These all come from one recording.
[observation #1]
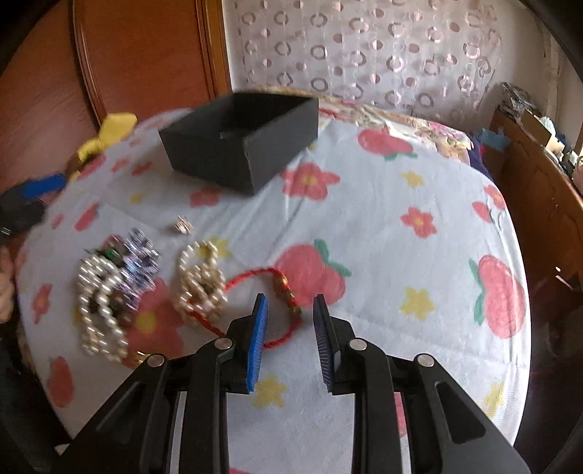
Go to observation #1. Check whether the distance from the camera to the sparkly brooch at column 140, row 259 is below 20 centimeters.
yes
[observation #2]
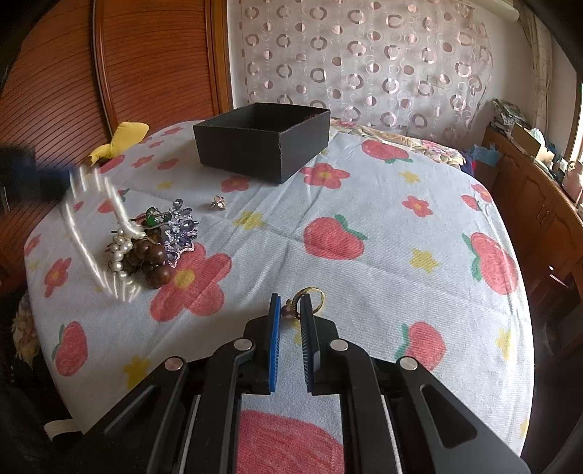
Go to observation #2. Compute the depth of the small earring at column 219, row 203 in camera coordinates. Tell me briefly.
About 19.4 centimeters from the camera.
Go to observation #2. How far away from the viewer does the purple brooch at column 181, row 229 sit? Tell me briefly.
About 15.8 centimeters from the camera.
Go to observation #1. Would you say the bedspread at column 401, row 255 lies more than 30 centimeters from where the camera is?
no
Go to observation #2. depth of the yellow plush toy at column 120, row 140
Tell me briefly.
About 51.0 centimeters from the camera.
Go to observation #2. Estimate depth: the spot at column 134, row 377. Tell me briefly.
Somewhere near 9.5 centimeters.
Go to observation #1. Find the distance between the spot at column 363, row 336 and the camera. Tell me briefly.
I'd say 11.9 centimeters.
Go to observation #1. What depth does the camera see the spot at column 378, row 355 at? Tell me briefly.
7.0 centimeters or so.
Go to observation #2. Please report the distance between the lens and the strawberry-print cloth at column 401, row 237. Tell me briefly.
About 17.4 centimeters.
